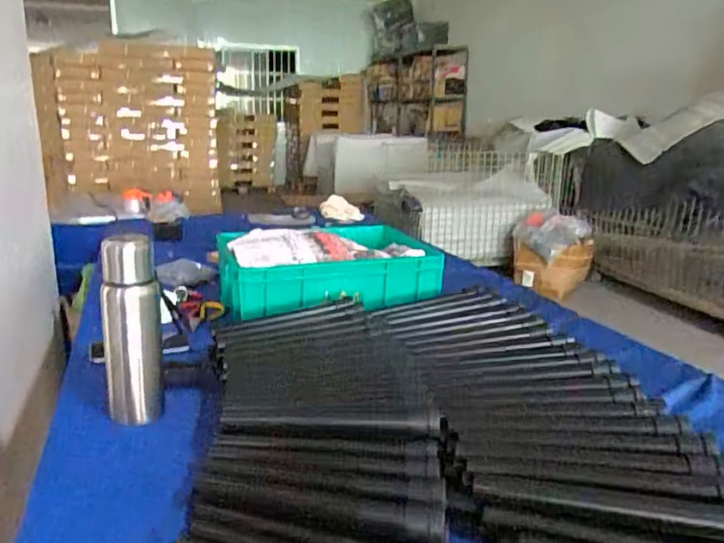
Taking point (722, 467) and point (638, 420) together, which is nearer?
point (722, 467)

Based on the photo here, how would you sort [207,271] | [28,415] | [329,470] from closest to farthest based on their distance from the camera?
[329,470]
[207,271]
[28,415]

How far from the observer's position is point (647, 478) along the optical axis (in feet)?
1.775

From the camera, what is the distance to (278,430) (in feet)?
2.062

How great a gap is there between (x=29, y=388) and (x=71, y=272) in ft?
1.311

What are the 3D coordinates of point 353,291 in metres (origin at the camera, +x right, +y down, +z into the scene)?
(-0.017, 0.037, 1.042)

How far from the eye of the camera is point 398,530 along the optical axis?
51.4cm

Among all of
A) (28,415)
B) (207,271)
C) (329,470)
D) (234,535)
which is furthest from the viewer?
(28,415)

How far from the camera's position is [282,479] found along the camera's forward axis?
0.574 metres

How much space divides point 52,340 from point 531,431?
61.37 inches

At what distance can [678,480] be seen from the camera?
53.1 cm

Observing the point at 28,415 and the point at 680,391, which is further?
the point at 28,415

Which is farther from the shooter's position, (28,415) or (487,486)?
(28,415)

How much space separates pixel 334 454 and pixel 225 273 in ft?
1.597

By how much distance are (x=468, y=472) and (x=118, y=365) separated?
0.462m

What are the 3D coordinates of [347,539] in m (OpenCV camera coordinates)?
(-0.014, 0.240, 0.512)

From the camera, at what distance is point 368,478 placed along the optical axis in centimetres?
56.9

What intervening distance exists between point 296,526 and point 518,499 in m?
0.207

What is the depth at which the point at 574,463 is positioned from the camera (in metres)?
0.576

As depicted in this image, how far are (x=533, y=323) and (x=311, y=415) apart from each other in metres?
0.412

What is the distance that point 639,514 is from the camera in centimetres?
50.7

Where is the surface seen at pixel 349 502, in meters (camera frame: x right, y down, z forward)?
(-0.012, 0.220, 0.544)

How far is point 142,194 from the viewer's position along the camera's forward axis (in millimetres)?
2035
